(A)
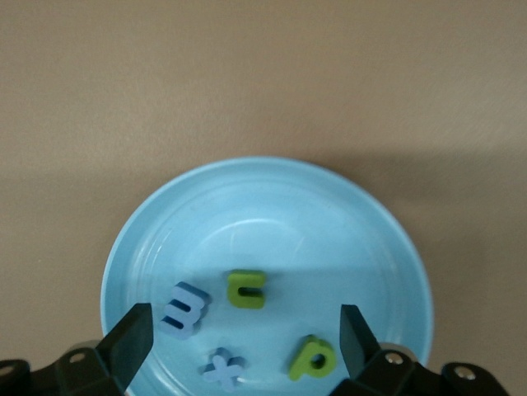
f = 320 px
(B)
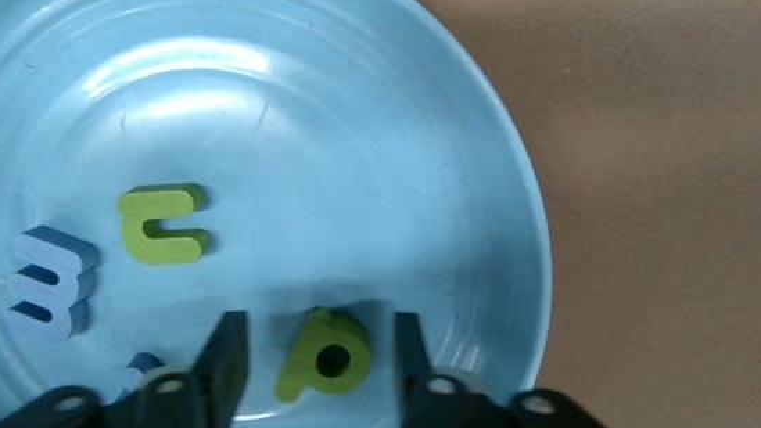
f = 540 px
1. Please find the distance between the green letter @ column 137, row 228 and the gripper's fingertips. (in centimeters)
6.8 cm
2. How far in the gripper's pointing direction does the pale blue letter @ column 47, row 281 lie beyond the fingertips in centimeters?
0.6 cm
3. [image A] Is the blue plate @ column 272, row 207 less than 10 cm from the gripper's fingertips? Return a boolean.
True
